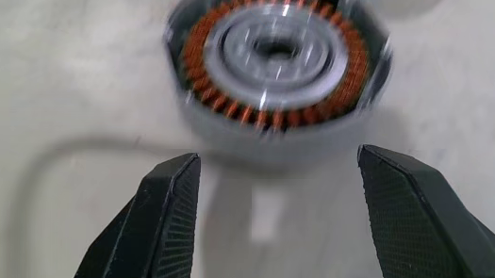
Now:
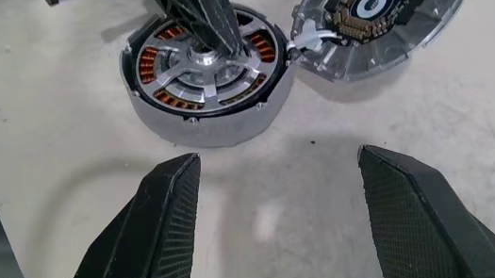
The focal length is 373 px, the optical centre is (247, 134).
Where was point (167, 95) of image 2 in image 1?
moved
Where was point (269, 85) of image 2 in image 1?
moved
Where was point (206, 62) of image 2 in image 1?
moved
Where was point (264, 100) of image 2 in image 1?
moved
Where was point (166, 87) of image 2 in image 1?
moved
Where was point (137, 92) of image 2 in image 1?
moved
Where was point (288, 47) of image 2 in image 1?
moved
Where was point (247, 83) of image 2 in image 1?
moved
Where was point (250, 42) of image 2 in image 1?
moved
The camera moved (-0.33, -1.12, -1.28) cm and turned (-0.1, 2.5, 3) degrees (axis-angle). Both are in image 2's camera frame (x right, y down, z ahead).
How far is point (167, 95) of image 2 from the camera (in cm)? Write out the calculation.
Same point in image 1: it moved, so can't triangulate
Depth by eye ≈ 17.8 cm
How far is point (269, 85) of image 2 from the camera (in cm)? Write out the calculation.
Same point in image 1: it moved, so can't triangulate
Depth by eye ≈ 18.1 cm
